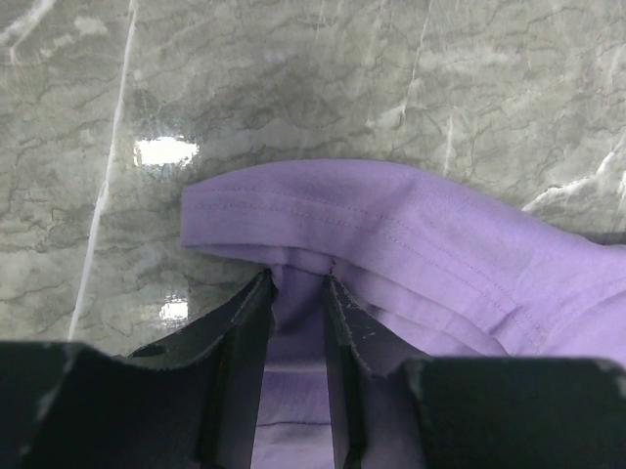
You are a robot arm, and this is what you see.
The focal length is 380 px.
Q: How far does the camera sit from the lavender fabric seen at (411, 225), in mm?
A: ~146 millimetres.
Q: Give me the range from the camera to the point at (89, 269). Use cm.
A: ~13.9 centimetres.
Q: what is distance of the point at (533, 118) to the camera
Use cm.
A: ~16.0 centimetres.
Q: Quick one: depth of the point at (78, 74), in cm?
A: ~12.3 centimetres.
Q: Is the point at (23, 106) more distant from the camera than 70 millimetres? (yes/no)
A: Yes.
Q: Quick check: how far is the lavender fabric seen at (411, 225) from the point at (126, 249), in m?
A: ~0.106 metres.
